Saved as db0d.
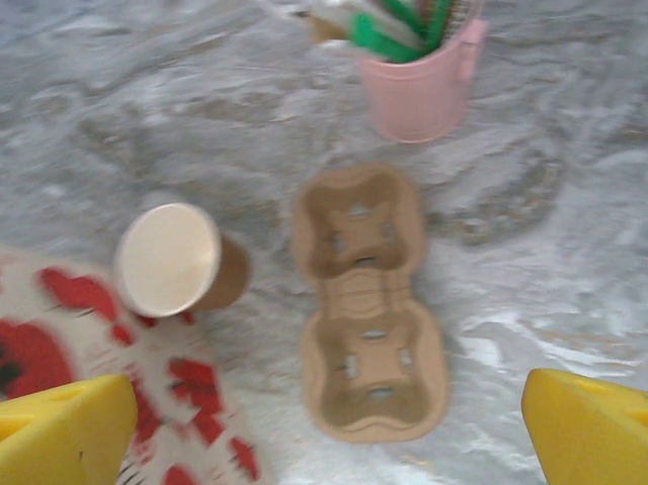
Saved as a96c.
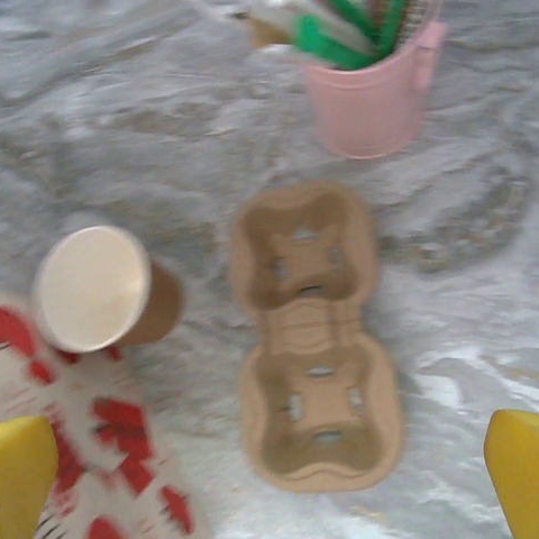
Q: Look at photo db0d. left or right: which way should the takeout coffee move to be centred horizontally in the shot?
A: right
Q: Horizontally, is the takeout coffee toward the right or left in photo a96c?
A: left
